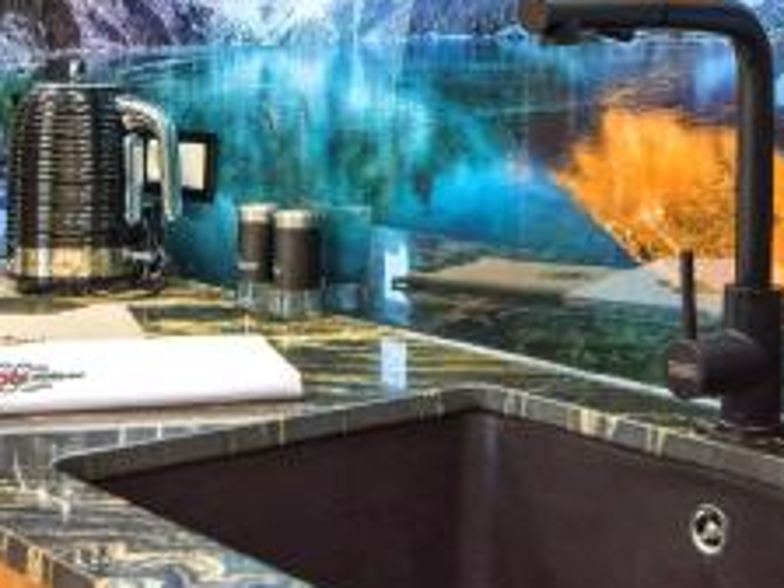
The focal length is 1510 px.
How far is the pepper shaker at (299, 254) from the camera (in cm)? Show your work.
Endpoints: (296, 207), (296, 314)
True size ≈ 12.6 cm
Apparent size = 314 − 207 = 107 px
Depth = focal length × true size / apparent size = 1510 × 12.6 / 107 = 177.8 cm
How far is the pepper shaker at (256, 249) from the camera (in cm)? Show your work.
Endpoints: (257, 202), (253, 308)
True size ≈ 12.8 cm
Apparent size = √((257 − 253)² + (308 − 202)²) = 106 px
Depth = focal length × true size / apparent size = 1510 × 12.8 / 106 = 182.3 cm
